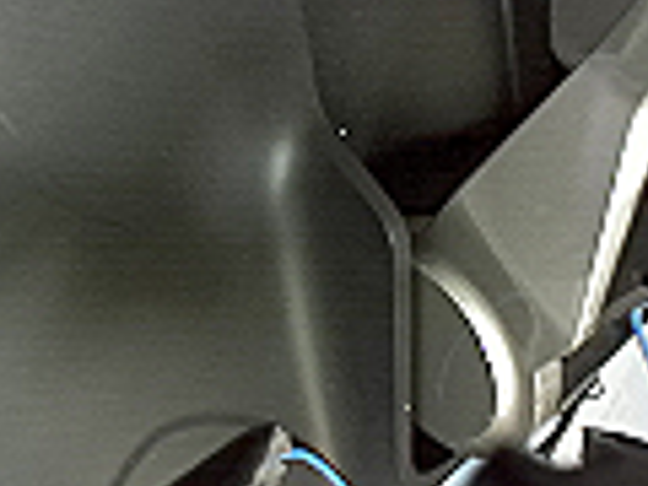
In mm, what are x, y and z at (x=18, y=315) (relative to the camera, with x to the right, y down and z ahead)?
(-100, 24, 160)

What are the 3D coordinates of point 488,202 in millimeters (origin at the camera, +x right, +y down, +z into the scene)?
(65, -16, 188)

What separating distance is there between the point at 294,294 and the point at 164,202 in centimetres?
7.1

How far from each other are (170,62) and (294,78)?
0.169 feet

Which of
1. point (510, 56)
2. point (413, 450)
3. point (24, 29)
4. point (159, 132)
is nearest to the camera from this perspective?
point (24, 29)

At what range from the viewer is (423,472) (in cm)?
27.8

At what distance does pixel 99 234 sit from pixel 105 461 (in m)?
0.089

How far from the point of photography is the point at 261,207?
8.08 inches

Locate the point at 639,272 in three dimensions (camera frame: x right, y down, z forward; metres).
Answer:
(0.112, 0.011, 0.167)

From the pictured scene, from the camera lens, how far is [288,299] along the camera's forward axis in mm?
220

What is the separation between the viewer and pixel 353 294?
8.52 inches

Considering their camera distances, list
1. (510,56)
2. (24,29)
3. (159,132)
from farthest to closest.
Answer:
1. (510,56)
2. (159,132)
3. (24,29)

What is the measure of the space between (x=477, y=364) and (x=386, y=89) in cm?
16.0

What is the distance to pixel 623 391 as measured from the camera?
2.773ft

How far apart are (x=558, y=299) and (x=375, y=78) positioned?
15.6 centimetres

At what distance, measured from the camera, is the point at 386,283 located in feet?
0.676

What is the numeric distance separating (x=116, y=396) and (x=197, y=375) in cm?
3.2

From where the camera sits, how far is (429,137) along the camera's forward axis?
30.4 cm

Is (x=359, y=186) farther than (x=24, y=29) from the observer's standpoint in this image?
Yes

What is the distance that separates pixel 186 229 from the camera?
188 millimetres

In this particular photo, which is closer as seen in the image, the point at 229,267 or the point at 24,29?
the point at 24,29

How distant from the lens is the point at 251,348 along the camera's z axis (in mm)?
215

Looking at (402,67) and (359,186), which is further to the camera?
(402,67)
